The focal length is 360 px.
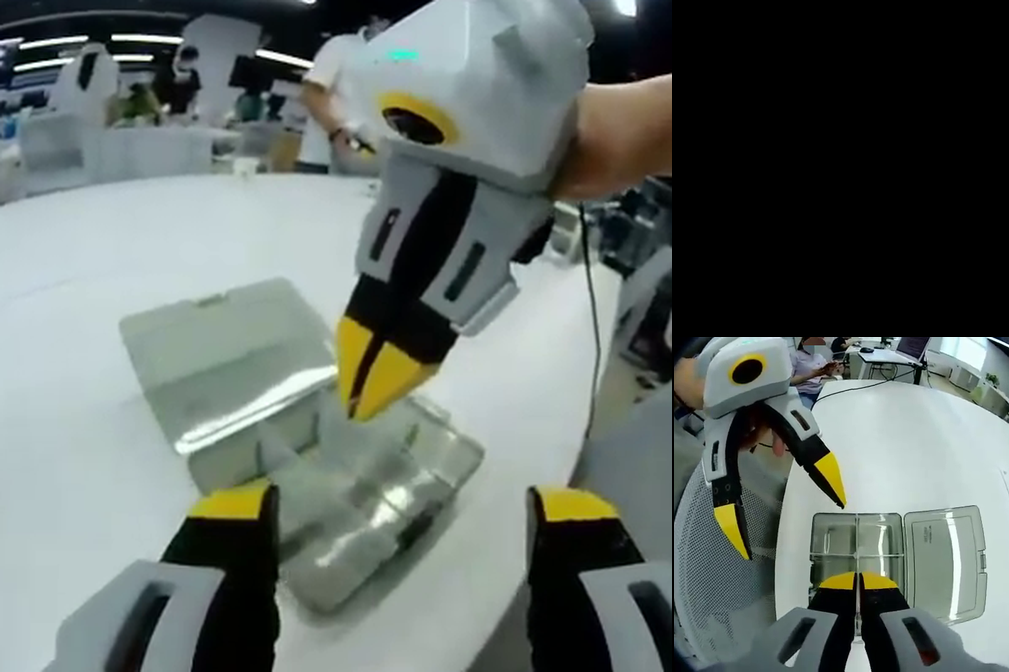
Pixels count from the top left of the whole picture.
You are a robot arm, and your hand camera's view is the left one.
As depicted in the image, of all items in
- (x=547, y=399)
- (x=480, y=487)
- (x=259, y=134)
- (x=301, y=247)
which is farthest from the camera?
(x=259, y=134)

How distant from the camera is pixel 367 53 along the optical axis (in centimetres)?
8.7

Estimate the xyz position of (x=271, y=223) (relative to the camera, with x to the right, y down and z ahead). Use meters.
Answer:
(-0.139, -0.229, 0.711)

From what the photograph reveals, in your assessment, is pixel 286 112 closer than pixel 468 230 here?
No

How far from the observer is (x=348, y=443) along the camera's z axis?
0.280 meters

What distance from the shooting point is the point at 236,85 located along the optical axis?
9.426 ft

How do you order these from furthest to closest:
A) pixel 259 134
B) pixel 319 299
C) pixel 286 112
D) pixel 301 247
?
1. pixel 286 112
2. pixel 259 134
3. pixel 301 247
4. pixel 319 299

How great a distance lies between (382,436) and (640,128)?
0.284 meters

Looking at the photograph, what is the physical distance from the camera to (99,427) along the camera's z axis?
0.236 meters

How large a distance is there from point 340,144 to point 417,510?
1.432 m

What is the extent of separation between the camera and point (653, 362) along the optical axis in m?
1.887

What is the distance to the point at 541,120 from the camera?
81 millimetres

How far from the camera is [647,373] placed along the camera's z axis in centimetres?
190.3

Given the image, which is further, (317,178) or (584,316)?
(317,178)

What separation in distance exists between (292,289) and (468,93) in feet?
0.892

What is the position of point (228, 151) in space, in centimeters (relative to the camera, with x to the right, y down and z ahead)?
(-91.2, -145.6, 252.3)

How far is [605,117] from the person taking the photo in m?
0.107

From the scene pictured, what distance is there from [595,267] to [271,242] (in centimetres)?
137.4

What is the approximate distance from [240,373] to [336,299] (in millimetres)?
243

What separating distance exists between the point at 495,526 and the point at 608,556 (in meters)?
0.205

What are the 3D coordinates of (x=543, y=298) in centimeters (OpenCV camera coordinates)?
(44.6, -8.5, 68.5)

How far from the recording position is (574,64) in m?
0.063
